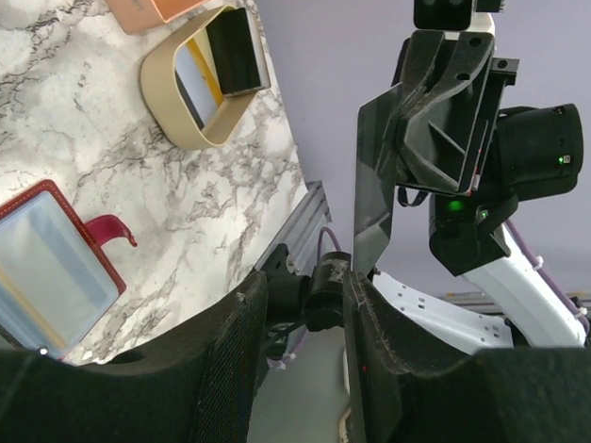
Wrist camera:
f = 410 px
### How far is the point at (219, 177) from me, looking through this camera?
49.3 centimeters

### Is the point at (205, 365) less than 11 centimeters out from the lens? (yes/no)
yes

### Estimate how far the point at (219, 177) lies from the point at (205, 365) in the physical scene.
43.5 centimeters

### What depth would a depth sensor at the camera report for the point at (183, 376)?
6.0 centimeters

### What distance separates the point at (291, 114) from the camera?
74.7 centimeters

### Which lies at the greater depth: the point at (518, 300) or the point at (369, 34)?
the point at (369, 34)

